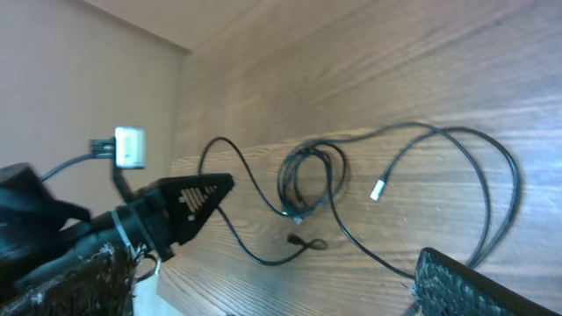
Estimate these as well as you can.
**Which one is closer up, point (92, 265) or point (532, 73)? Tell me briefly.**
point (92, 265)

**Depth-wise, which is further back, point (232, 138) or point (260, 291)? Tell me briefly.**
Point (232, 138), by depth.

**Point (169, 228) or point (146, 180): which one is farther away from the camera? Tell me briefly.**
It would be point (146, 180).

**Are the camera and point (528, 139) separated by more than 8.5 inches? (yes/no)**
yes

**What is the Euclidean distance between point (528, 139) and point (92, 265)? Give it in inches. Tell me briefly.**
About 14.7 inches apart.

**How far would I have to move to get from point (232, 138) to point (532, 73) in a straight line? Give it in inches. Tell me briefly.**
22.0 inches

